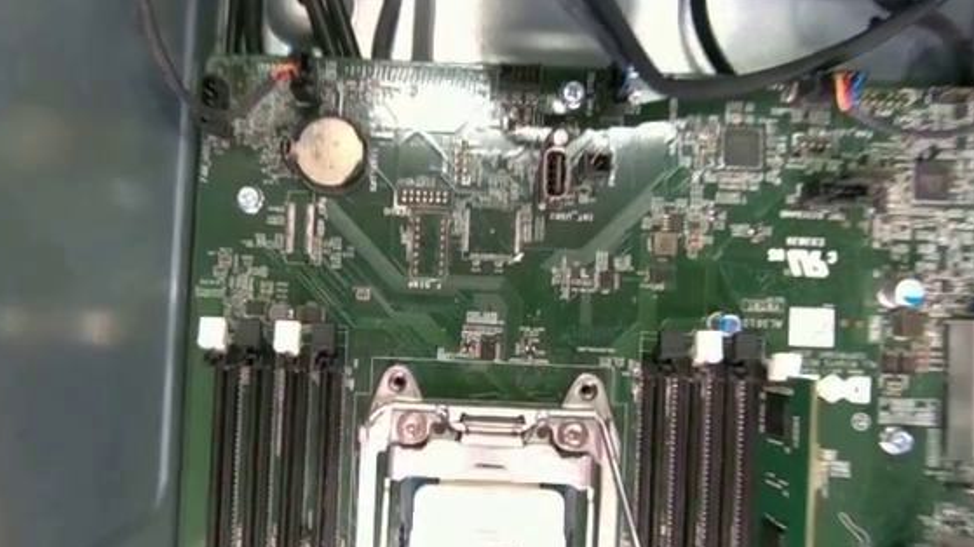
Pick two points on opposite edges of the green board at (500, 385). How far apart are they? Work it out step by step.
Actual size ≈ 22.3 cm
Edges: (187, 379), (942, 395)
Size in the image = sqrt((942 - 187)^2 + (395 - 379)^2) = 755 px
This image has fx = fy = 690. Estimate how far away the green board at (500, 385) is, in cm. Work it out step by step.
Distance = focal length * actual size / size in the image = 690 * 22.3 / 755 = 20.4 cm
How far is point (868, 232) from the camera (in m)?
0.206
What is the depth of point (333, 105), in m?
0.207
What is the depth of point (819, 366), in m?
0.204
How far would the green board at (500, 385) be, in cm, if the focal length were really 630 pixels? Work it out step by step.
Distance = focal length * actual size / size in the image = 630 * 22.3 / 755 = 18.6 cm
